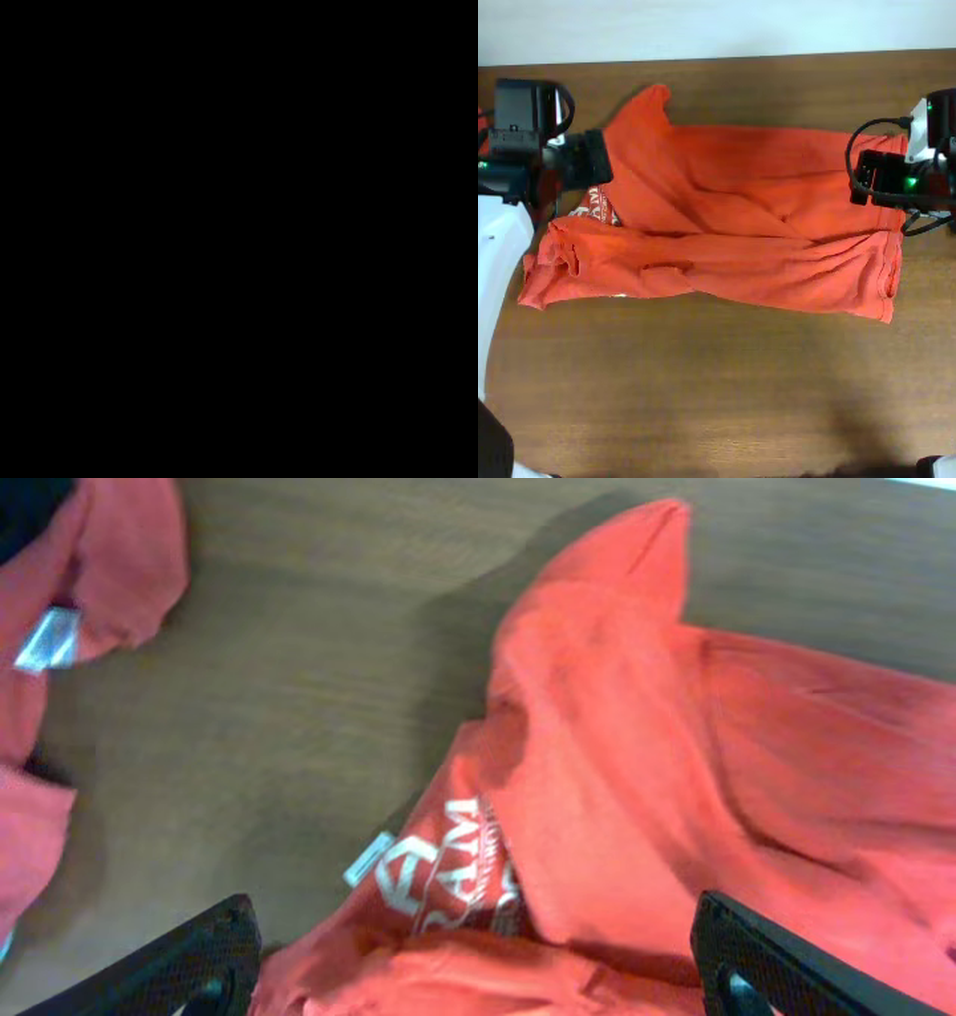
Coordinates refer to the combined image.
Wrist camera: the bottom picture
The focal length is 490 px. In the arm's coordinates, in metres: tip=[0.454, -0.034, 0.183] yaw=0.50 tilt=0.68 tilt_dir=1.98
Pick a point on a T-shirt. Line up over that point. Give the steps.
T-shirt: at (642, 779)
Going straight down, the gripper lands at: (452, 878)
Offset right in the image ≈ 0.105 m
Offset up in the image ≈ 0.055 m
Image right, in the arm's axes = (cos(yaw), sin(yaw)) = (cos(0.50), sin(0.50)) = (0.878, 0.479)
Image up, in the arm's axes = (-sin(yaw), cos(yaw)) = (-0.479, 0.878)
Move = offset right × image right + offset up × image up = 0.105 × (0.878, 0.479) + 0.055 × (-0.479, 0.878) = (0.066, 0.099) m
New position = tip + move = (0.454, -0.034) + (0.066, 0.099) = (0.520, 0.065) m
Length of the move = √(0.066² + 0.099²) = 0.119 m
Lined up before the move (within 0.02 m)? 0.119 ≥ 0.02, so no
